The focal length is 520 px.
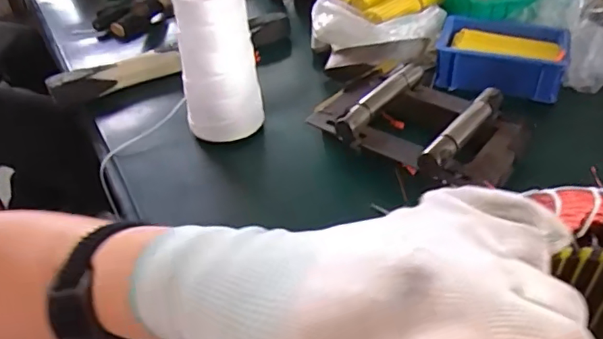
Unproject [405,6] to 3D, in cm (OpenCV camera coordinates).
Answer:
(13.7, -21.4, 68.5)

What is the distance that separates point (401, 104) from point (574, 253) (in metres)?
0.36

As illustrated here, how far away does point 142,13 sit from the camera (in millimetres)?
796

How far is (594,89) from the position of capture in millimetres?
614

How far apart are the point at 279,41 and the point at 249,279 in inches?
24.18

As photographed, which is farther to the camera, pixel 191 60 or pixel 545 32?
pixel 545 32

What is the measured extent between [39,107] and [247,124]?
63.7 centimetres

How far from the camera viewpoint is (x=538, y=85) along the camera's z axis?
0.59 meters

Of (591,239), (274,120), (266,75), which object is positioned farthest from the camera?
(266,75)

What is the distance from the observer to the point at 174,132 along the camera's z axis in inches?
23.22

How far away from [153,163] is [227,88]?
5.09 inches

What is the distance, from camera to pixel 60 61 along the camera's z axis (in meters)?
0.81

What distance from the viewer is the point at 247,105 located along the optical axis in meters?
0.55

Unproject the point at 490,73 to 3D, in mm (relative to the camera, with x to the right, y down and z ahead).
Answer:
(218, -111, 600)

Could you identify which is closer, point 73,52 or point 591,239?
point 591,239

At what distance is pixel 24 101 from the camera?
102.7 cm

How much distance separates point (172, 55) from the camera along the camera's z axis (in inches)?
26.95

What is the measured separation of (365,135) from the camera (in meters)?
0.53

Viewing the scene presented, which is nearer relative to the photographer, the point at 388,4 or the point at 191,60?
the point at 191,60

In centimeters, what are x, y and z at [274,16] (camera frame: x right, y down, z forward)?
(-4.0, -22.2, 76.0)

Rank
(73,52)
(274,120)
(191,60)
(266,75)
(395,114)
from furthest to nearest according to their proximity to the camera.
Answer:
(73,52) → (266,75) → (274,120) → (395,114) → (191,60)

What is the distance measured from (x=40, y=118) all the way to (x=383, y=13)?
2.238 ft

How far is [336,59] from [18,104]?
0.69 metres
